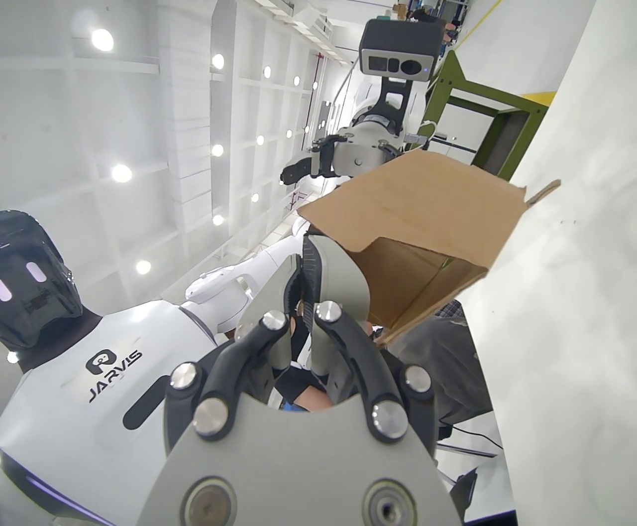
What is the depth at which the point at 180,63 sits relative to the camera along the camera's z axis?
10.675ft

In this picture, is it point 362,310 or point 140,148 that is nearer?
point 362,310

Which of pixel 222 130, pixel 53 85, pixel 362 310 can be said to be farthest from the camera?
pixel 222 130

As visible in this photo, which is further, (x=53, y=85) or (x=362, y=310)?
(x=53, y=85)

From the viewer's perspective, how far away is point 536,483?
0.690 ft

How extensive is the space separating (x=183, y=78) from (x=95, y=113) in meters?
1.288

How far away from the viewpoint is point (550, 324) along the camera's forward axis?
0.270 metres

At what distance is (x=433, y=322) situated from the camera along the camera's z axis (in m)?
0.615

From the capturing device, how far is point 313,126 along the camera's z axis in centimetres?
661.0

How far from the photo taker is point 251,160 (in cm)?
530.5

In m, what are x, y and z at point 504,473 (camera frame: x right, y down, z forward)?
(0.466, 0.516, 0.485)

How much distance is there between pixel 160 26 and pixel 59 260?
4222mm

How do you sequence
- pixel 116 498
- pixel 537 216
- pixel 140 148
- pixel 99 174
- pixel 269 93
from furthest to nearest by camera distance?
pixel 269 93 → pixel 140 148 → pixel 99 174 → pixel 537 216 → pixel 116 498

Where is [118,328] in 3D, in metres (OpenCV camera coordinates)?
(-0.281, 0.112, 0.347)

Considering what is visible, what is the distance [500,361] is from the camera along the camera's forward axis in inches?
13.32

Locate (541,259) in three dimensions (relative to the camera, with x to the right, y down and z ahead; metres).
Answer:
(0.339, 0.009, 0.318)

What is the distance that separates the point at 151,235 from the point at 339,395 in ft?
16.073

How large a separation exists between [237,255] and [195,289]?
553.9 cm

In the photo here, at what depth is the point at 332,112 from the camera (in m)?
6.339

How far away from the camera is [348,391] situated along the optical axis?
0.243 ft

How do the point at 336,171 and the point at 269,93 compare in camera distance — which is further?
the point at 269,93

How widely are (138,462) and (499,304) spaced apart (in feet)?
1.831

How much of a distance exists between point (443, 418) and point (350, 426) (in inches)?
32.52
